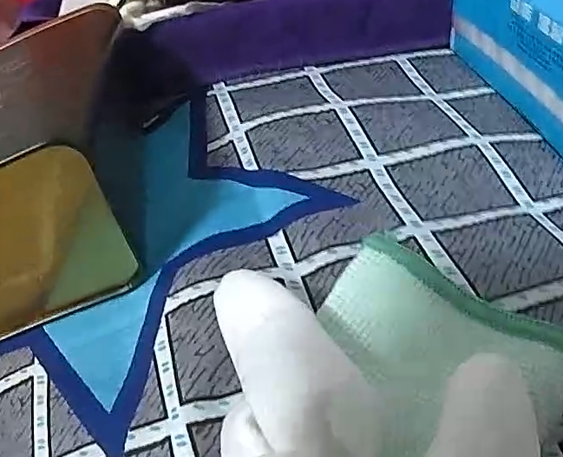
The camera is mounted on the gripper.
**Question:** How far is pixel (x=247, y=38) beyond pixel (x=180, y=398) as seen from the camera? A rough figure will do. Don't use digits.
**Answer:** Eleven centimetres

**Question:** depth from camera for pixel (x=544, y=207)
A rough figure will do. Don't use digits.
**Answer:** Seventeen centimetres

**Question:** Is pixel (x=0, y=107) in excess of 40 centimetres from the lens? (Y/N)
**Answer:** N

**Question:** I'm trying to tell which is farther from the camera, pixel (x=72, y=81) or pixel (x=175, y=204).
**Answer:** Pixel (x=175, y=204)

**Question:** Tell me the distance from the viewpoint to pixel (x=88, y=95). A rough figure will do. Don't use digits.
**Answer:** Fifteen centimetres

**Question:** Judging from the image, how far is pixel (x=247, y=38) from pixel (x=175, y=204)? A rough figure will do. Don't use digits.
**Answer:** Nine centimetres

